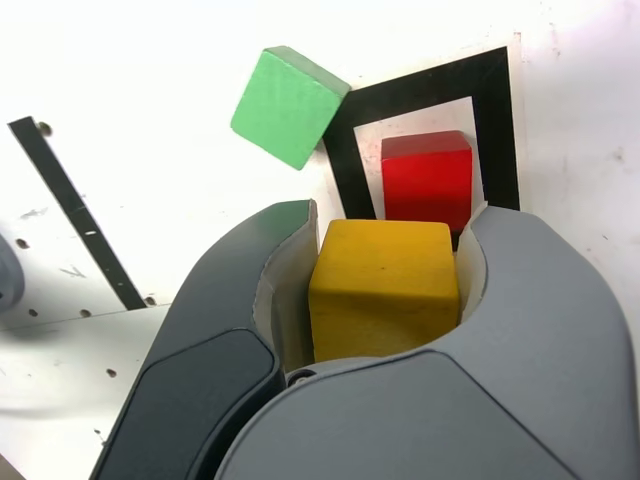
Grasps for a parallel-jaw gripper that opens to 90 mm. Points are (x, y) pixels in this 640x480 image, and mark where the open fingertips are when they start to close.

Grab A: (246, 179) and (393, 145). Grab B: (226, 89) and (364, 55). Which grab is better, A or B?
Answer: B

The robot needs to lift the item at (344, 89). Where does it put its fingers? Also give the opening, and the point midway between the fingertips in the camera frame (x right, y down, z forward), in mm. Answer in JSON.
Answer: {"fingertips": [[243, 68], [348, 134]], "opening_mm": 62, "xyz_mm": [-10, -71, 200]}

